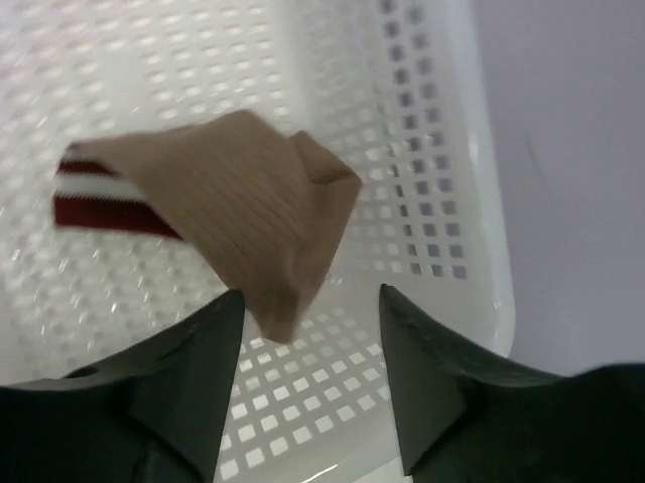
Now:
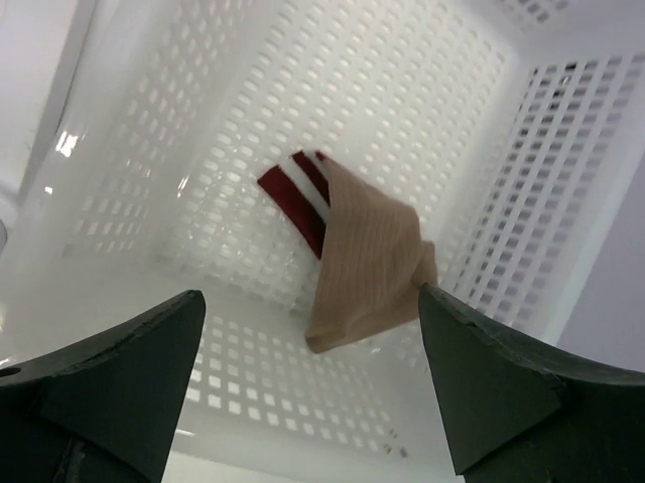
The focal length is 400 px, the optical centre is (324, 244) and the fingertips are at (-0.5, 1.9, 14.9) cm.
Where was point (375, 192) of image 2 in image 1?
[182, 129]
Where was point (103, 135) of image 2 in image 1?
out of view
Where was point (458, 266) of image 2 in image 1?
[350, 133]
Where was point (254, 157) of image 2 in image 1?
[32, 201]
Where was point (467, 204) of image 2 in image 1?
[310, 57]
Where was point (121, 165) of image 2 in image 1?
out of view
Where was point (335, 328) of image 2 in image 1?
[280, 294]
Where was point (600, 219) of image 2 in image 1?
out of view
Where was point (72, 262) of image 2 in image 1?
out of view
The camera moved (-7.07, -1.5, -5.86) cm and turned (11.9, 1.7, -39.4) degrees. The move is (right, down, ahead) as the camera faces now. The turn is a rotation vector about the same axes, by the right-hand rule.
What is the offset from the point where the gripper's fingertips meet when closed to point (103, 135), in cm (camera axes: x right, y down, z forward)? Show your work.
In image 1: out of view, so can't triangulate
Estimated depth: about 15.1 cm
Right of the camera: about -8.5 cm
Down from the camera: about -4.2 cm
From the fingertips = (right, down, depth) - fingertips = (-8.5, -4.2, 15.1) - (-0.5, 1.9, 14.9) = (-8.0, -6.1, 0.2) cm
Between the fingers? no
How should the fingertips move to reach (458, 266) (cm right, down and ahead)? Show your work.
In image 1: (350, 133)
Lens distortion: small
With the camera's turn undone = (350, 133) rotated by (-11.9, -1.7, 39.4) degrees = (374, 249)
Parallax in x = 374 - 458 = -84 px
Pixels from centre = 374 - 324 = 50 px
Depth = (focal length * move right - pixels from centre * move ahead) / parallax = (400 * (-7.07) - 50 * (-5.86)) / (-84) = (-2828 - (-293)) / (-84) = -2535 / (-84) = 30.2 cm
Right of the camera = (x - centre x) * depth / focal length = (458 - 324) * 30.2 / 400 = 10.1 cm
Down from the camera = (y - centre y) * depth / focal length = (266 - 244) * 30.2 / 400 = 1.7 cm
From the fingertips = (right, down, depth) - fingertips = (10.1, 1.7, 30.2) - (-0.5, 1.9, 14.9) = (10.6, -0.2, 15.3) cm
Between the fingers? no
